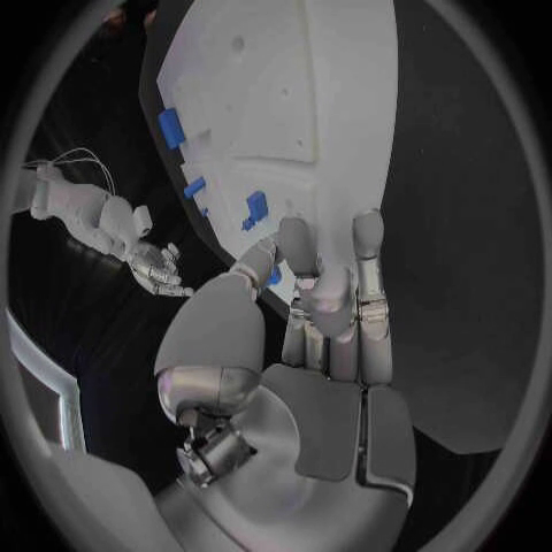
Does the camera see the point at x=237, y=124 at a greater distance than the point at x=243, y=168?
No.
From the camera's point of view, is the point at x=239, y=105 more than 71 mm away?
Yes.
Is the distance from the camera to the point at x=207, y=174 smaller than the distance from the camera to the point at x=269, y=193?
No.
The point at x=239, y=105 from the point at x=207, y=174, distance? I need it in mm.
169 mm.
